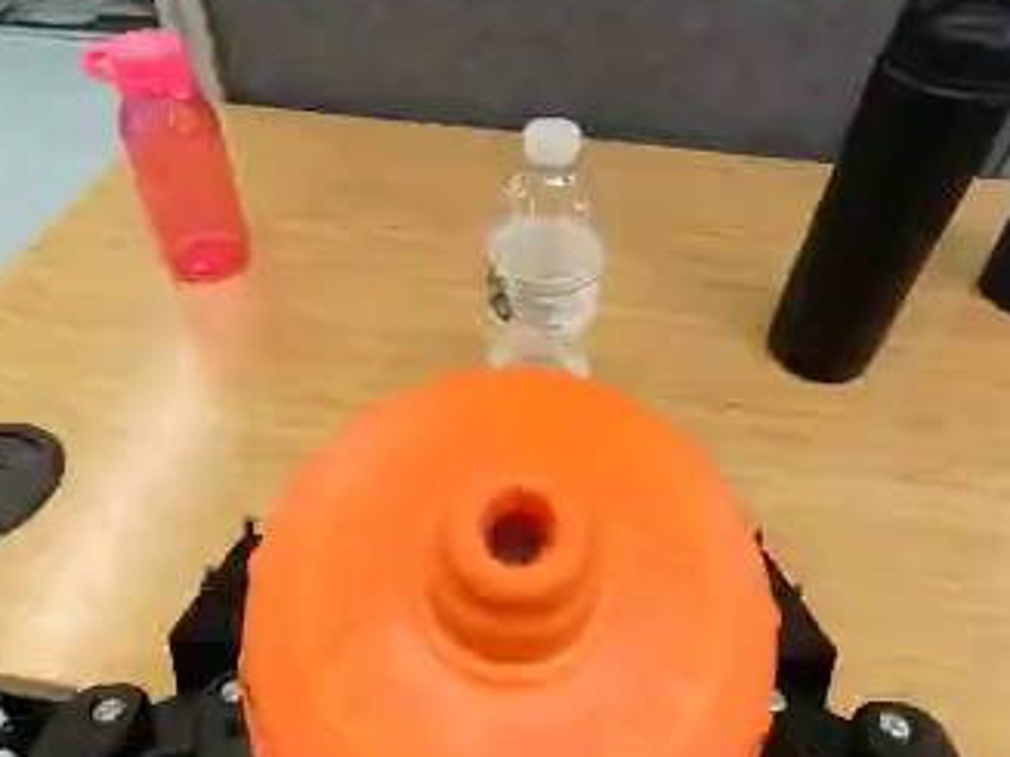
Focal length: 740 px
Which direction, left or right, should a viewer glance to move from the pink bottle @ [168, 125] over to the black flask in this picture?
right
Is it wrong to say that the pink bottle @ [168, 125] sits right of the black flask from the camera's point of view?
yes
